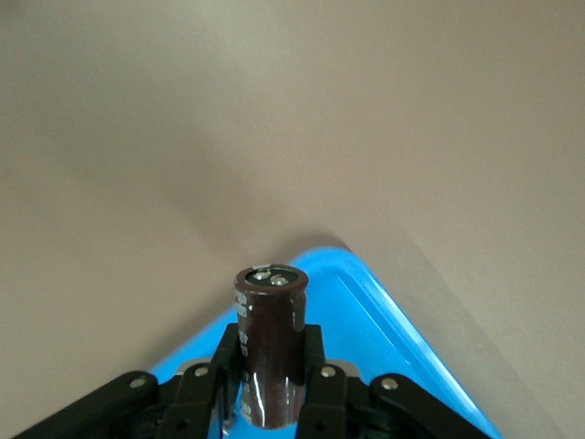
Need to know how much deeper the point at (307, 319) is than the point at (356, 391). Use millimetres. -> 187 mm
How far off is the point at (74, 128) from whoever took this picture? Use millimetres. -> 304 mm
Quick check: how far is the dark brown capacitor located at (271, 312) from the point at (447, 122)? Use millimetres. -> 231 mm
